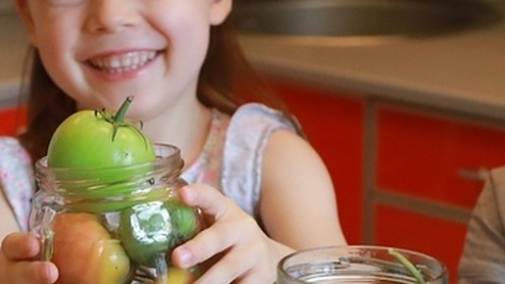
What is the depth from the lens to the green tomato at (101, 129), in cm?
98.7
